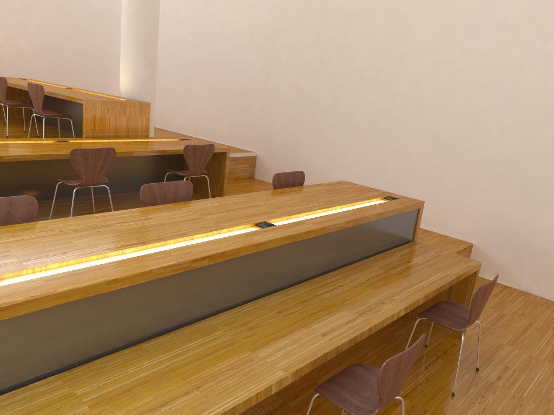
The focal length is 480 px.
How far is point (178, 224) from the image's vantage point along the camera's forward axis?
2.47 meters

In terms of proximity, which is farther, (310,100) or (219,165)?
(310,100)

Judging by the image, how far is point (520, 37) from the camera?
14.4ft

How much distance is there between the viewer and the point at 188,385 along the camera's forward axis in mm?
1707

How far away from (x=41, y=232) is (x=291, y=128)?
14.8 ft

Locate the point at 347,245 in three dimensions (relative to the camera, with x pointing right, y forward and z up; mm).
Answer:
(443, 3011, -239)

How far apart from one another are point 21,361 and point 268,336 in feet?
3.14

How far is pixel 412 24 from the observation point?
5060mm

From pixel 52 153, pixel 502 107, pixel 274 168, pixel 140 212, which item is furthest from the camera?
pixel 274 168

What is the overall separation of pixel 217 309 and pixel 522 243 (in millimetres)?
3527

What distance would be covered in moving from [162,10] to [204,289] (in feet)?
22.5

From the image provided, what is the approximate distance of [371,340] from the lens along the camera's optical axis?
3375 mm

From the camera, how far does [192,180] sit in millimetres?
5751

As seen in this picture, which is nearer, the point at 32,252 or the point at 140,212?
the point at 32,252

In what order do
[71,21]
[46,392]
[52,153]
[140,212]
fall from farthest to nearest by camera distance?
[71,21] → [52,153] → [140,212] → [46,392]

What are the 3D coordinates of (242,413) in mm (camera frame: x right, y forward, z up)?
(-179, 2495, -1071)

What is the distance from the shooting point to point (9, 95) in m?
7.11

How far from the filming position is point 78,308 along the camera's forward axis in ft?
5.57

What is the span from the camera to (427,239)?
4.87 meters

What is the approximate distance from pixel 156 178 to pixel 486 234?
3.63 meters

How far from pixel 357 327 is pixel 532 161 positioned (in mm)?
3121

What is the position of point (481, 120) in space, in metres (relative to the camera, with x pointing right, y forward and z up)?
(2.01, 4.71, 0.86)

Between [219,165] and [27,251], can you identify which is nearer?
[27,251]
